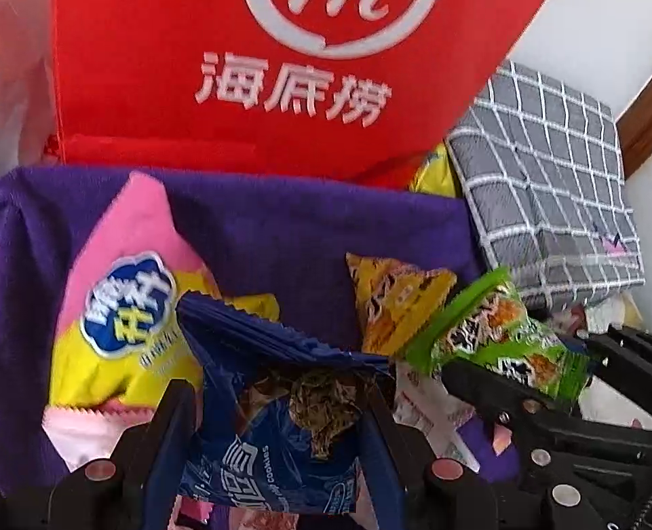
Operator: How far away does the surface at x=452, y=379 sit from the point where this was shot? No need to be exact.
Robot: Around 7 inches.
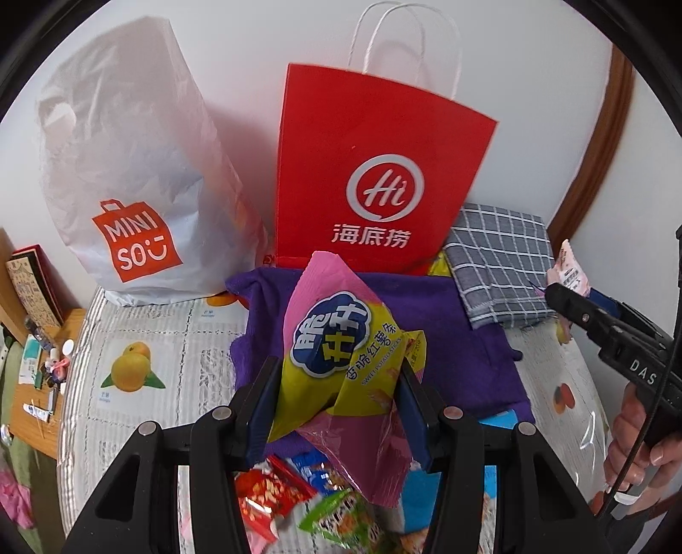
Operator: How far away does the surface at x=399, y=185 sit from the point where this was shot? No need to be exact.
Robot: Around 10 inches.
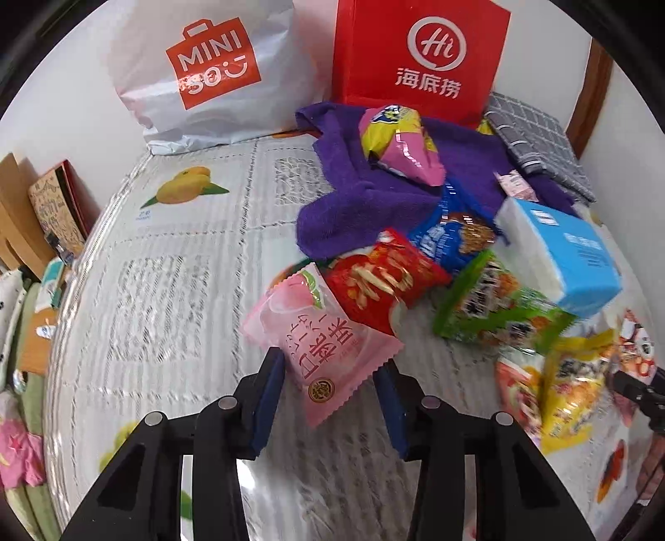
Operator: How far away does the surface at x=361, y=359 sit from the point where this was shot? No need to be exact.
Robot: Around 4 inches.
